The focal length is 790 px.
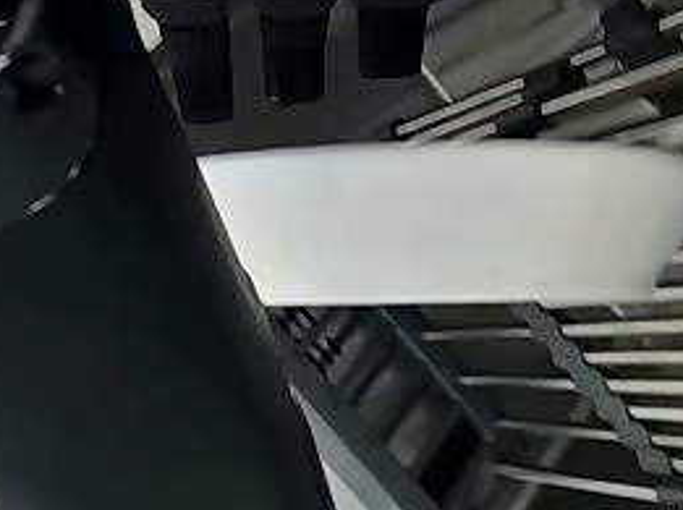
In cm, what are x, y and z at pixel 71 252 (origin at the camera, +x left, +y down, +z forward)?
(2.2, 0.0, 6.3)

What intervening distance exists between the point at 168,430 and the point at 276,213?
9.9cm

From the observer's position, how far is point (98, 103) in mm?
60

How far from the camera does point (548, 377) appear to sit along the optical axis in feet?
1.333

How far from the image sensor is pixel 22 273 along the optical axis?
6.2cm

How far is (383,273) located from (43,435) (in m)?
0.113

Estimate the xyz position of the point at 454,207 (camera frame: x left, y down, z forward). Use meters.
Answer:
(-0.022, -0.010, 0.168)

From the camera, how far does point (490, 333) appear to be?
0.401m

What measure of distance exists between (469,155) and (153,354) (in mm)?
106

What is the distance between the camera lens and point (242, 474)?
0.082 m

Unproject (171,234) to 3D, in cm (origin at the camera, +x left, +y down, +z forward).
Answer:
(1.5, -0.2, 6.9)

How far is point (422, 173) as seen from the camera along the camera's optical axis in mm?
164

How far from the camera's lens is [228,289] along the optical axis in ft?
0.252

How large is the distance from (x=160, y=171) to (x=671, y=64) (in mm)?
183

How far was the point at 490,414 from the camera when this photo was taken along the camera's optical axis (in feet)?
1.446

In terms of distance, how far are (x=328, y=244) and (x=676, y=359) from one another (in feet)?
0.672

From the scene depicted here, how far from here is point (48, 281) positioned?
0.207 ft

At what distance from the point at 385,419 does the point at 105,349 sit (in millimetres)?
353
